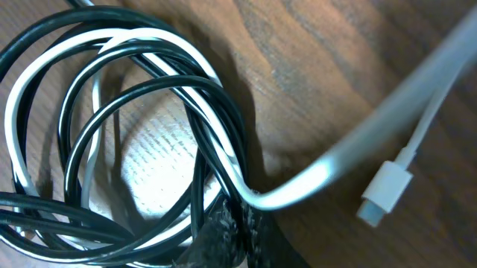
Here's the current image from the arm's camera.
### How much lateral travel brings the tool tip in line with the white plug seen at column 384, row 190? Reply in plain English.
The side-to-side move that centers the gripper on the white plug seen at column 384, row 190 is 0.053 meters right.

